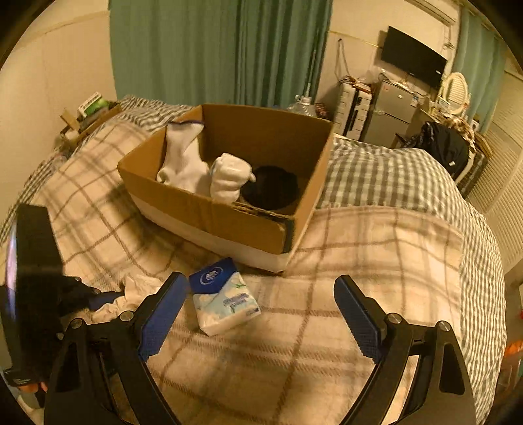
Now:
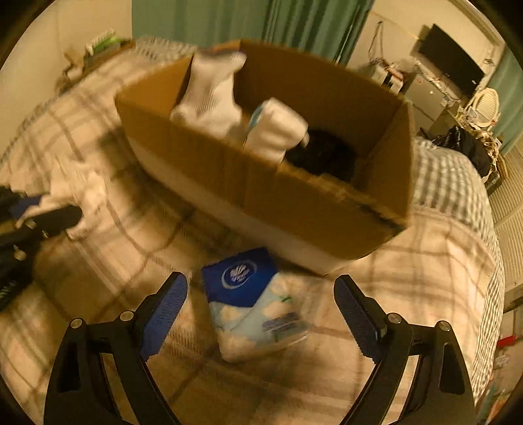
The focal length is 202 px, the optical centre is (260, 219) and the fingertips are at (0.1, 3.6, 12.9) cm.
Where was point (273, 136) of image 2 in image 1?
[225, 180]
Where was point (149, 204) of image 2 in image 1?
[150, 240]
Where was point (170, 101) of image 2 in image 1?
[155, 165]
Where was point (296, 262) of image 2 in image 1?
[255, 266]
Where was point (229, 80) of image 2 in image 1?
[195, 142]
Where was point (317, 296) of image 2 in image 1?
[270, 286]
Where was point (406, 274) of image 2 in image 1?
[349, 262]
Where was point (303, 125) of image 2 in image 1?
[247, 168]
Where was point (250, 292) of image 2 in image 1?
[217, 284]
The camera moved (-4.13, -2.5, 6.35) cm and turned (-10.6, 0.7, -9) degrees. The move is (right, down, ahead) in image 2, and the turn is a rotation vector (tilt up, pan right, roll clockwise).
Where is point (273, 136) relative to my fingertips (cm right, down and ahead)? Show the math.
In image 1: (225, 180)
Lens distortion: small
Corrected for the turn = (225, 180) rotated by (10.6, -0.7, 9) degrees = (230, 134)
Parallax in x = 230 - 273 = -43 px
Pixels from centre = 230 - 260 = -30 px
Depth = (focal length · move right - pixels from centre · move ahead) / parallax = (202 · (-4.13) - (-30) · 6.35) / (-43) = (-834.26 - (-190.5)) / (-43) = -643.76 / (-43) = 15.0 cm
Right of the camera ≈ 1.0 cm
Down from the camera ≈ -6.5 cm
Offset = (right, down, depth) - fingertips = (1.0, -6.5, 15.0) - (0.1, 3.6, 12.9) = (0.9, -10.1, 2.1) cm
Would the fingertips close on that exact spot? no
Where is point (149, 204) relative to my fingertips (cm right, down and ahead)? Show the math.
In image 1: (150, 240)
Lens distortion: too large to triangulate
Depth by eye ≈ 18.1 cm
Right of the camera ≈ -11.2 cm
Down from the camera ≈ -1.5 cm
Offset = (right, down, depth) - fingertips = (-11.2, -1.5, 18.1) - (0.1, 3.6, 12.9) = (-11.3, -5.1, 5.2) cm
Would the fingertips close on that exact spot? no
